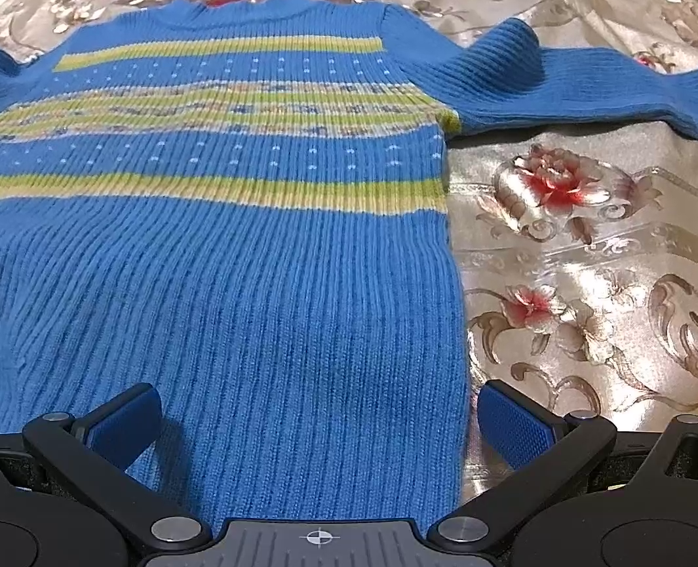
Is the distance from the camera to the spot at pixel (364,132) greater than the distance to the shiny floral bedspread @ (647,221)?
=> Yes.
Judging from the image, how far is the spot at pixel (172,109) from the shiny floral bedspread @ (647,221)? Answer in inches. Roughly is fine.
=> 11 inches.
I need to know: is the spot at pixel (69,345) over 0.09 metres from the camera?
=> Yes.
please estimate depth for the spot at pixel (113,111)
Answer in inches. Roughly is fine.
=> 11 inches.
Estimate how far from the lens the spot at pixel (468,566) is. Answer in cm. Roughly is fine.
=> 5 centimetres.
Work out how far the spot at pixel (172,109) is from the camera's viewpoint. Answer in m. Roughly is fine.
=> 0.28 metres.
